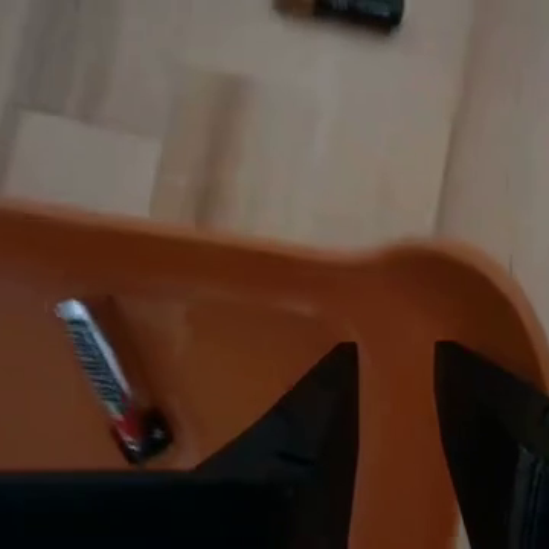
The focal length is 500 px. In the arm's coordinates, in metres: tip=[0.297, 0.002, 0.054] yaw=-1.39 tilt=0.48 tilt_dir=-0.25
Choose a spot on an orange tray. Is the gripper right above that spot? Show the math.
Orange tray: pixel (357, 307)
Going straight down, the gripper lands at: (341, 351)
Gap right in the picture ~ 0.003 m
Gap up in the picture ~ 0.014 m
Picture right, in the arm's axes = (cos(yaw), sin(yaw)) = (cos(-1.39), sin(-1.39)) = (0.180, -0.984)
Picture up, in the arm's axes = (-sin(yaw), cos(yaw)) = (0.984, 0.180)
Move = gap right * picture right + gap up * picture up = 0.003 * (0.180, -0.984) + 0.014 * (0.984, 0.180) = (0.014, 0.000) m
Target = tip + move = (0.297, 0.002) + (0.014, 0.000) = (0.311, 0.002) m
Length of the move = sqrt(0.014**2 + 0.000**2) = 0.014 m
Lined up (within 0.02 m)? 0.014 < 0.02, so yes
